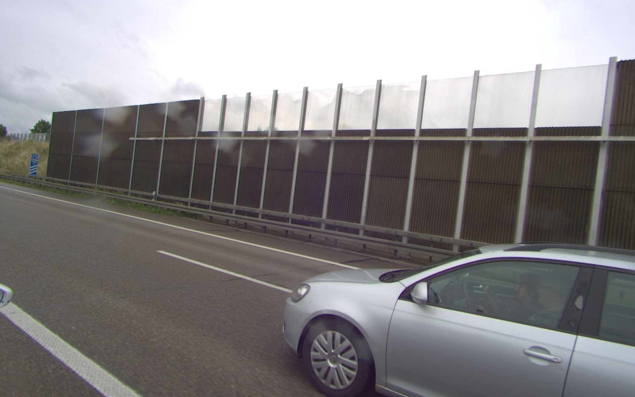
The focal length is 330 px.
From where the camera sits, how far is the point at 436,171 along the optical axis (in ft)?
42.6

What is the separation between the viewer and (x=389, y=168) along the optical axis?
46.1 feet

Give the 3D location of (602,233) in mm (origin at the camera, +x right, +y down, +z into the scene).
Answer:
(8977, 800, 10349)

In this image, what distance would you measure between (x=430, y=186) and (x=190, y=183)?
1487 centimetres

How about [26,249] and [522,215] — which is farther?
[522,215]

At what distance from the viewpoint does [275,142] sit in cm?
1735

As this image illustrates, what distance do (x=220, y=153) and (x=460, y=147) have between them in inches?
523

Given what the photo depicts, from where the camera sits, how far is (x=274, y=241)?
44.4 feet

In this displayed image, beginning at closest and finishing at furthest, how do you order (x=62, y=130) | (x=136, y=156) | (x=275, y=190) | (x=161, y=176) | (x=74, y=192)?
1. (x=275, y=190)
2. (x=161, y=176)
3. (x=136, y=156)
4. (x=74, y=192)
5. (x=62, y=130)

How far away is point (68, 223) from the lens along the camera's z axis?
1077 centimetres

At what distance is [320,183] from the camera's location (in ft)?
51.7

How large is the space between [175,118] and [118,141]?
7.07 m

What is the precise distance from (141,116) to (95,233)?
17714 millimetres

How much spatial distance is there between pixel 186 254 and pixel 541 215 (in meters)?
11.4

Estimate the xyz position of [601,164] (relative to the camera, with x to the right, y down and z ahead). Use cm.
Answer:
(905, -131, 1047)

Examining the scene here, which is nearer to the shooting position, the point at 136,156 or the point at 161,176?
the point at 161,176

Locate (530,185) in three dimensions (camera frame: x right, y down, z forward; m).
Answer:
(7.46, -0.76, 11.47)

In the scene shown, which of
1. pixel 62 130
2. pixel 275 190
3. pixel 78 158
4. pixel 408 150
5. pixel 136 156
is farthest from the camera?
pixel 62 130

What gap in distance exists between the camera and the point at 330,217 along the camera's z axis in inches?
607

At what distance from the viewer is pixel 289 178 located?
16.8 meters

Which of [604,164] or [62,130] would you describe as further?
[62,130]

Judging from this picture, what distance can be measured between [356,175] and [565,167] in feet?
25.0

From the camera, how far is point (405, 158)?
44.9 feet
